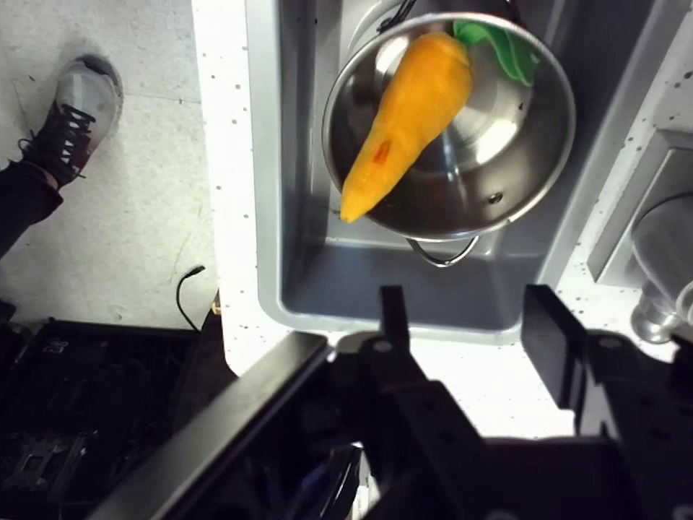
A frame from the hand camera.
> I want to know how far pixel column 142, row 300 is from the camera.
111 cm
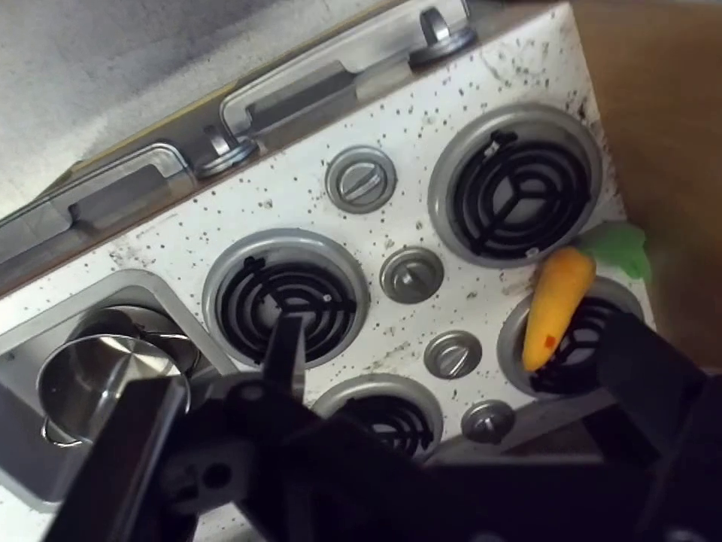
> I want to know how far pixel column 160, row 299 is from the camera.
43 cm
